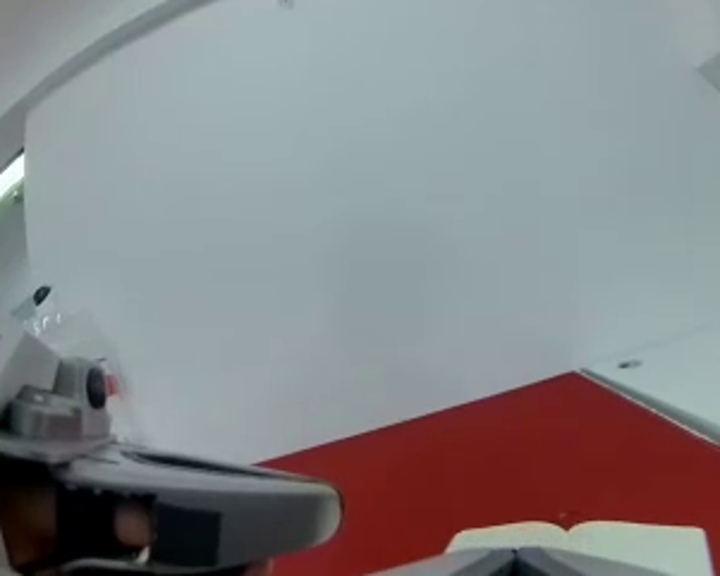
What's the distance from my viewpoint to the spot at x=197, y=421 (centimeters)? About 101.6 centimeters
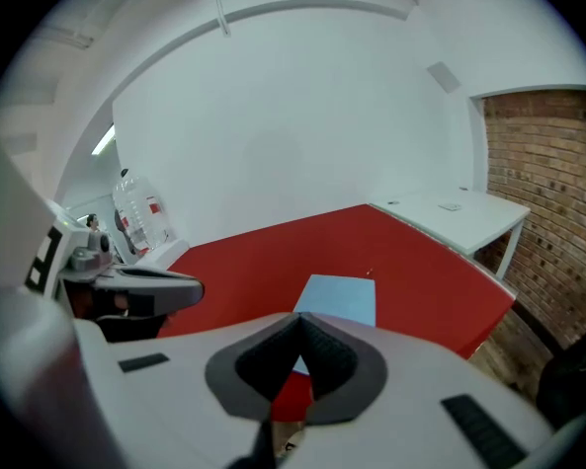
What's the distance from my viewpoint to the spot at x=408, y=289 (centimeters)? About 25.7 centimeters
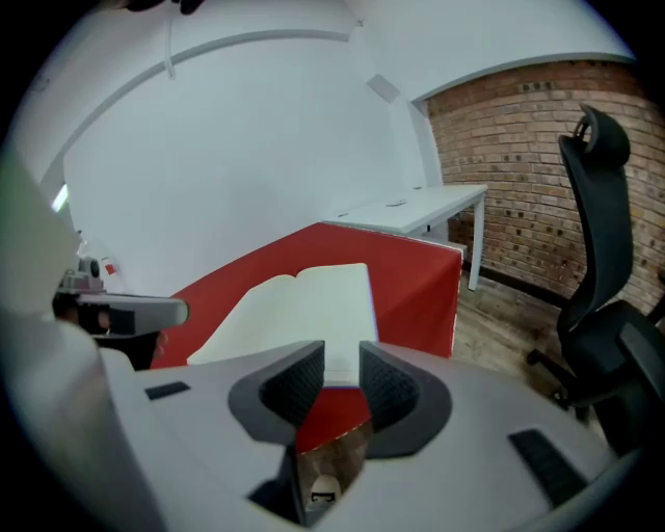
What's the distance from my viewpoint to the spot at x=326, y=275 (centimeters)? About 28.4 centimeters
